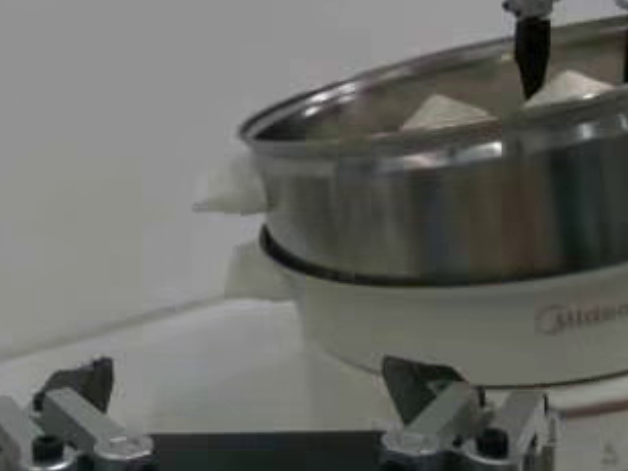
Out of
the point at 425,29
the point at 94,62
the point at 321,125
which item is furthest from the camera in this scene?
the point at 425,29

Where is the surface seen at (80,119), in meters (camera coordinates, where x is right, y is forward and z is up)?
(-0.242, 0.663, 0.120)

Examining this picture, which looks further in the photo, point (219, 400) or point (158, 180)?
point (158, 180)

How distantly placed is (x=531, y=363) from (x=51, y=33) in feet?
1.779

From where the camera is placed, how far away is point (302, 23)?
0.679 m

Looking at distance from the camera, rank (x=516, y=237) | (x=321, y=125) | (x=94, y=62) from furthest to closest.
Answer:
(x=94, y=62)
(x=321, y=125)
(x=516, y=237)

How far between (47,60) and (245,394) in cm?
38.3

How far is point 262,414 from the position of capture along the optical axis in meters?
0.514

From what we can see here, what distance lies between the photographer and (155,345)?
0.665 meters

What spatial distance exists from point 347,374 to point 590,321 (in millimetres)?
131

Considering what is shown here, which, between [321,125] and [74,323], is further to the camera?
[74,323]

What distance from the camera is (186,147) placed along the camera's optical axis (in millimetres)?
693

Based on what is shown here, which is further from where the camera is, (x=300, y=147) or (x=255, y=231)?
(x=255, y=231)

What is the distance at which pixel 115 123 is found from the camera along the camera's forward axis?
671 millimetres

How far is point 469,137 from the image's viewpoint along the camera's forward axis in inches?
11.29

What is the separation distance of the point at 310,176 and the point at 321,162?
1.3cm

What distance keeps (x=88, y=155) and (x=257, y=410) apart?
328 mm

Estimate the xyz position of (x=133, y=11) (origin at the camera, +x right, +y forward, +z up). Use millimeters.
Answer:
(-181, 644, 224)

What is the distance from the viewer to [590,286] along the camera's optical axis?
30.4 centimetres

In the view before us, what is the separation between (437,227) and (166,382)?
0.367 meters

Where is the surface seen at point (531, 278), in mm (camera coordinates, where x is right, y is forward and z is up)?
(91, 302, -18)

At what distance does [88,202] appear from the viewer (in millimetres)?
689

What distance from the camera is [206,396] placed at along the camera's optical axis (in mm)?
557
